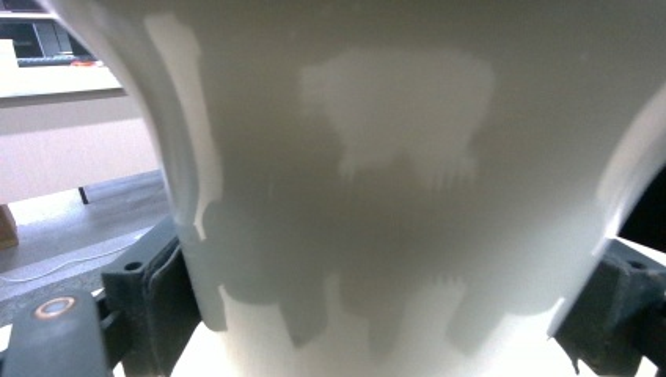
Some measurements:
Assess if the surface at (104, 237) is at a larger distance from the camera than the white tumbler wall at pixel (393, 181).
Yes.
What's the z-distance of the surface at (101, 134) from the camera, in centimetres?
132.9 centimetres.
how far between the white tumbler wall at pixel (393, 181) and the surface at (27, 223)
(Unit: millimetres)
2238 millimetres.
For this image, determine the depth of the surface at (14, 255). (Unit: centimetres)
145.9 centimetres.
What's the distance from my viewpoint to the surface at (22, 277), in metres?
1.341 metres.
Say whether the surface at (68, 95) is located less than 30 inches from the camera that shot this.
No.
